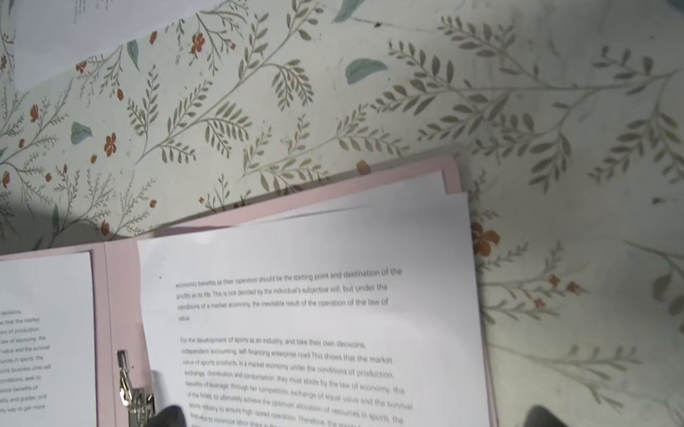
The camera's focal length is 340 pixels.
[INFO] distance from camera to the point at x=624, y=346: 4.6 inches.
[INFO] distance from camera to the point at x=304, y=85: 7.6 inches.
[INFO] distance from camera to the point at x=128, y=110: 10.5 inches.
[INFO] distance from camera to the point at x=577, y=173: 5.1 inches.
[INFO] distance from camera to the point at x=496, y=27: 5.8 inches.
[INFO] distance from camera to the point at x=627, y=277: 4.7 inches.
